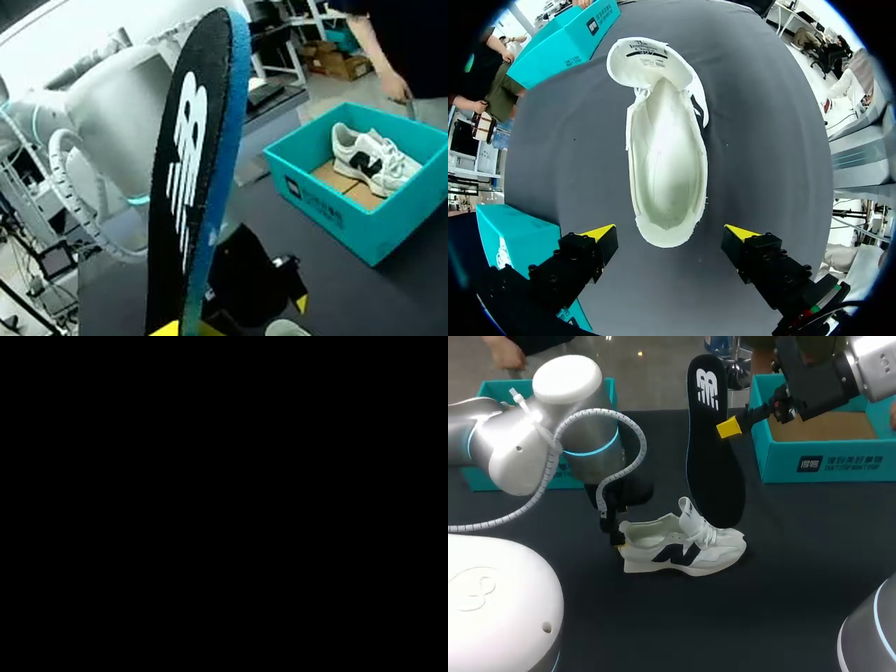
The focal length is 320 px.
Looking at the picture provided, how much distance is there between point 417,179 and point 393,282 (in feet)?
0.62

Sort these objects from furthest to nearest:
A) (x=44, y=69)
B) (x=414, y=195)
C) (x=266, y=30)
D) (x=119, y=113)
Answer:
(x=44, y=69)
(x=266, y=30)
(x=414, y=195)
(x=119, y=113)

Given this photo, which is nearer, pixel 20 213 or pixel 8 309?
pixel 20 213

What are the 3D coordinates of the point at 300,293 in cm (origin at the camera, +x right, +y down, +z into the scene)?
(10.4, 16.2, 38.5)

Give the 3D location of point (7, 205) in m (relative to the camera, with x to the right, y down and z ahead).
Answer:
(-1.548, 0.234, 1.858)

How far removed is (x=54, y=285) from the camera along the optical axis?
1.71 metres

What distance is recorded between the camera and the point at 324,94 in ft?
10.78

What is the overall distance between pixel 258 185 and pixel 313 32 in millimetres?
4089

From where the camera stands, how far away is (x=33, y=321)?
196.7 centimetres

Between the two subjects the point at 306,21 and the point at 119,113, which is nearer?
the point at 119,113

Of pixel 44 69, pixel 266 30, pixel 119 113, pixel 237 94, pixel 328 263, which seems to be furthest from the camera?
pixel 44 69

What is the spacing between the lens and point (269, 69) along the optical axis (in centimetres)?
432.3

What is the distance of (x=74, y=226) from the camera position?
4.054 ft

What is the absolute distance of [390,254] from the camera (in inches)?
21.38

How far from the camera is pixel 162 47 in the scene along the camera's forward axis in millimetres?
3966

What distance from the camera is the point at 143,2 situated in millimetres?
4092

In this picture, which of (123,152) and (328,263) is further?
(328,263)

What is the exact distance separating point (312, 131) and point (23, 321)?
8.567 feet

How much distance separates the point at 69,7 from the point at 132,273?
4.41m

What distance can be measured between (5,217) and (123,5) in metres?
3.46

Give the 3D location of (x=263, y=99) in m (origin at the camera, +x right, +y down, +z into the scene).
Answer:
(0.192, -0.332, 1.503)

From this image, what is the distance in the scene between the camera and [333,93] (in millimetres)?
3223

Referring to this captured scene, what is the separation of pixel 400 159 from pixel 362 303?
1.087ft
